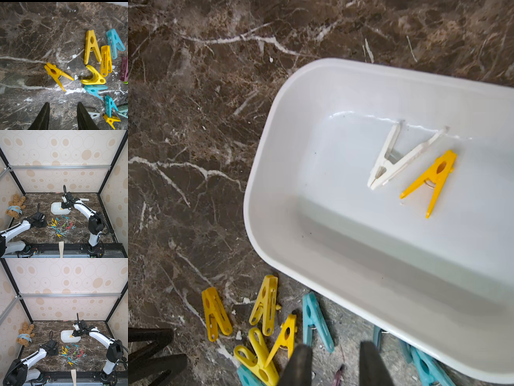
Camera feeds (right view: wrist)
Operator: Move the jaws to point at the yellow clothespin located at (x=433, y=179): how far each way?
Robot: Right 3.2 inches; up 0.3 inches.
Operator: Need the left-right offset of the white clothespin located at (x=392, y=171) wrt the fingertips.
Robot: Right 2.0 inches.
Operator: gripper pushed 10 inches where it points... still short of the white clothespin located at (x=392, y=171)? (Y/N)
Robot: N.
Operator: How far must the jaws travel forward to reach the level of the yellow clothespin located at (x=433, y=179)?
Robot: 5.7 inches.
